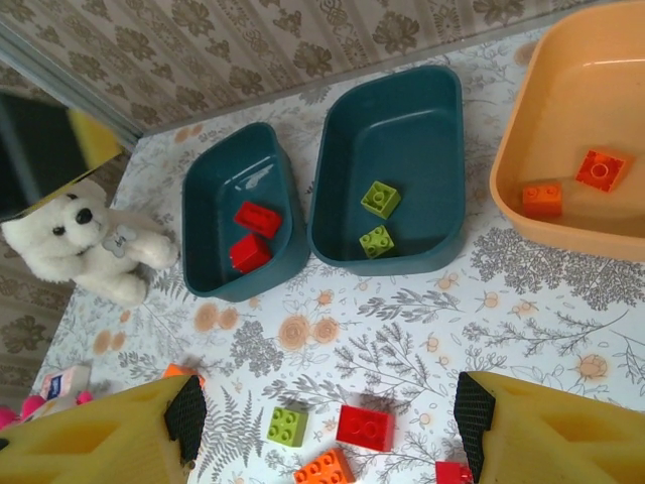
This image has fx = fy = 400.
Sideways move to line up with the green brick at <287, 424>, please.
I'd say 3.7 cm left.
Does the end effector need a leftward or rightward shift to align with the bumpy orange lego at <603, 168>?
My answer: right.
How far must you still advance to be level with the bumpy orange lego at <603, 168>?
Looks like 27.5 cm.
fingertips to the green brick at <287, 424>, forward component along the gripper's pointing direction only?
The green brick at <287, 424> is 20.9 cm ahead.
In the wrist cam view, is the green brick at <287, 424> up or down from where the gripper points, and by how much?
25.9 cm down in the tool frame.
